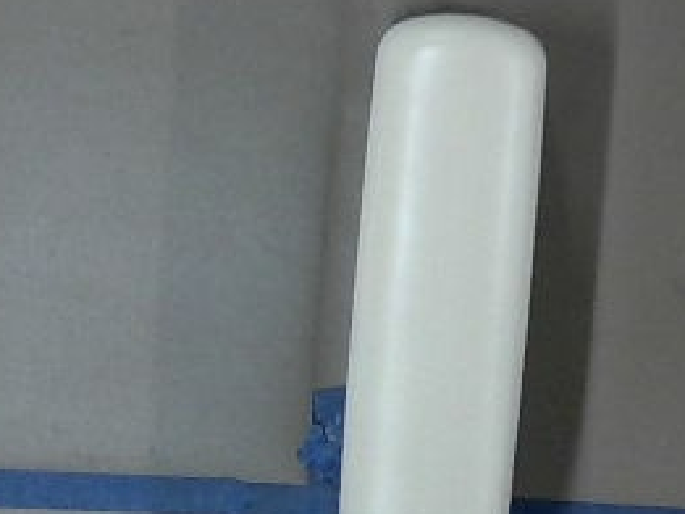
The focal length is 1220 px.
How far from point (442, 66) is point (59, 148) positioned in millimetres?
116

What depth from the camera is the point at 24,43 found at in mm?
342

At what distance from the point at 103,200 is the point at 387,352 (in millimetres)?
100

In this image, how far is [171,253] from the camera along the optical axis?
1.132 ft

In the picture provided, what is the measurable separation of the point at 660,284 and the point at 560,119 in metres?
0.054

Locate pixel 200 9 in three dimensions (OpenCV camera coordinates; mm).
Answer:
(-39, -68, 336)

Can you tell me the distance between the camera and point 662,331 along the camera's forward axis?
33.5cm

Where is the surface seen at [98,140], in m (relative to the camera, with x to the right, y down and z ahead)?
(-0.066, -0.032, 0.343)

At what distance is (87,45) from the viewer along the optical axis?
340 mm

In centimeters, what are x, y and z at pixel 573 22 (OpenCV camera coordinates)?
(6.3, -6.4, 32.8)

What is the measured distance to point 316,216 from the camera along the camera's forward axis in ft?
1.116

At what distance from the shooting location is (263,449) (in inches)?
13.73

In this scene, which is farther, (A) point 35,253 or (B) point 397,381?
(A) point 35,253

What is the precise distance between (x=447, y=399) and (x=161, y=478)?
0.322 feet

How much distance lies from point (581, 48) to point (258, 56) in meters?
0.089

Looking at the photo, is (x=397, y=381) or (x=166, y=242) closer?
(x=397, y=381)

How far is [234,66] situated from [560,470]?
0.469ft

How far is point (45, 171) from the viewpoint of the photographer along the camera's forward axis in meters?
0.346

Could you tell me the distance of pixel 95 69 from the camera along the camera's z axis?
0.341 metres

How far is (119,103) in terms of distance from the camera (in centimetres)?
34.2
